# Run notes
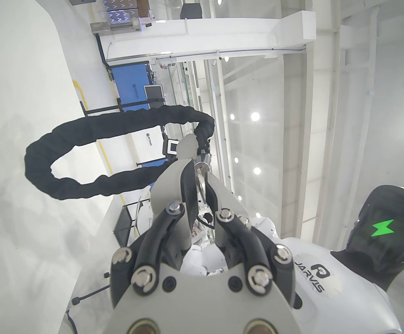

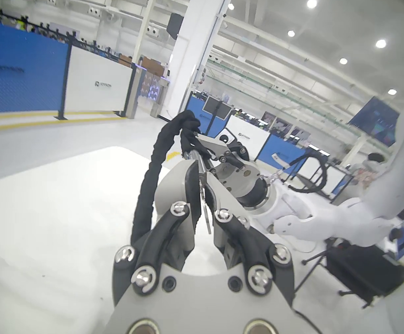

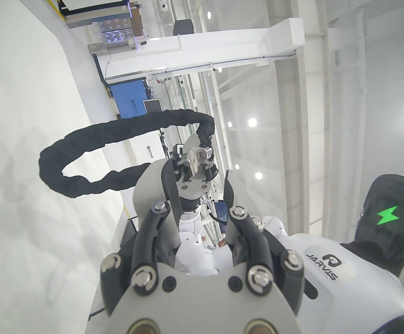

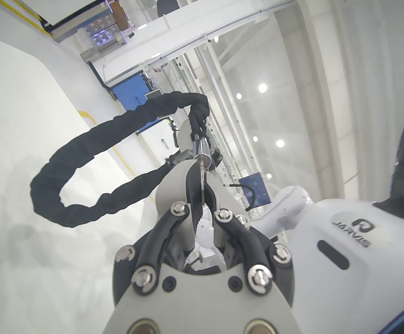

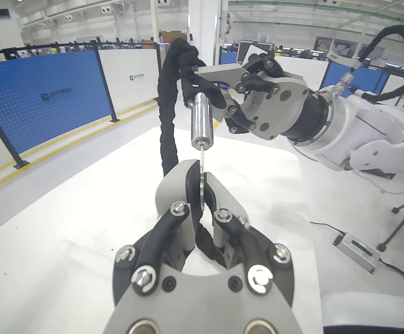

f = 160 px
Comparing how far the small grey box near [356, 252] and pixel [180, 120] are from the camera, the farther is pixel [180, 120].
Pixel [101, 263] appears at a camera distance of 24 cm.
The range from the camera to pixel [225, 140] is 62 cm.
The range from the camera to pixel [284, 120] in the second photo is 615 cm.
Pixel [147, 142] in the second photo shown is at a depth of 281 cm.
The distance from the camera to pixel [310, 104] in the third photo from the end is 472 cm.
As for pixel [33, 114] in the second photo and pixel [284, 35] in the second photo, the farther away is pixel [284, 35] in the second photo.
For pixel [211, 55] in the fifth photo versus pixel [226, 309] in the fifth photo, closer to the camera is pixel [226, 309] in the fifth photo.
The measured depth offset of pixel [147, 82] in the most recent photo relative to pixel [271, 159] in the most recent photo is 260 cm.
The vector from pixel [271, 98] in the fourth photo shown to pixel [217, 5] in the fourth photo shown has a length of 334 cm.
